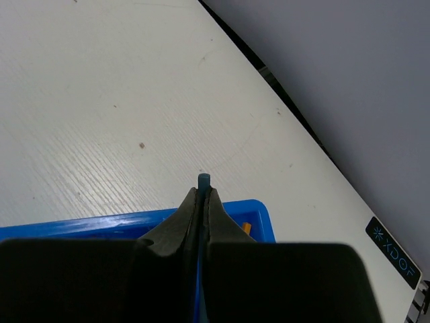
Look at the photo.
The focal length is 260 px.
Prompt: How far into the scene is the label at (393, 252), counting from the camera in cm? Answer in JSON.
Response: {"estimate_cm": 38.3}

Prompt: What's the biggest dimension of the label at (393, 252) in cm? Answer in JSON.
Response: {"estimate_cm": 11.2}

